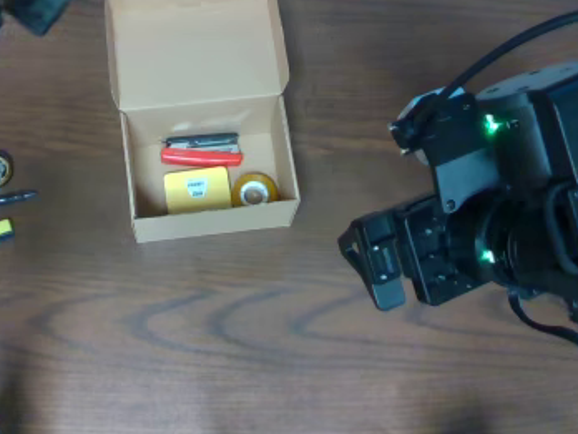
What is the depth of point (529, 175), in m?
0.40
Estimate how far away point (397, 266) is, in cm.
50.4
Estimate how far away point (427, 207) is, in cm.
48.5
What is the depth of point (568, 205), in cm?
37.5
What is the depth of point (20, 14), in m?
0.75
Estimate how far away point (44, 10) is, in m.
0.74
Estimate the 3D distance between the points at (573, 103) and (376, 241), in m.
0.16
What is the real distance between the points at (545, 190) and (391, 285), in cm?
14.0
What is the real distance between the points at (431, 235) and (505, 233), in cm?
4.9
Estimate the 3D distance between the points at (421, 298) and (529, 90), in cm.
16.4
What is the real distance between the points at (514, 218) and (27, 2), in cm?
49.2
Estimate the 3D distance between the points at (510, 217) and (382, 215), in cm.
8.3
